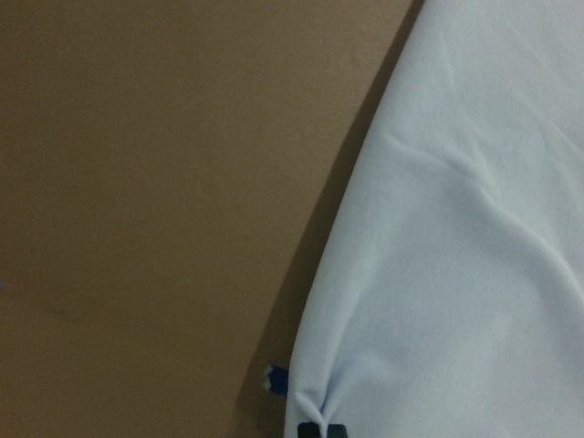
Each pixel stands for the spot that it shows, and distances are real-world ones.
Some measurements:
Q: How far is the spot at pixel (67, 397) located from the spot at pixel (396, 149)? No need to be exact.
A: 0.16 meters
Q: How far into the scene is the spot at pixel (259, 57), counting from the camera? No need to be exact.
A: 0.16 meters
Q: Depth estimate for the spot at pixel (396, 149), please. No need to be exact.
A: 0.18 meters
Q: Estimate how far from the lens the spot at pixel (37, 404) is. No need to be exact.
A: 0.14 meters
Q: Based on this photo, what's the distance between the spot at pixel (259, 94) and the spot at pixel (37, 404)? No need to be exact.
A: 0.13 meters
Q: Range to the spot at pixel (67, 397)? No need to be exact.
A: 0.14 meters
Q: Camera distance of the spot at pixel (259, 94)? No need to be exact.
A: 0.16 meters
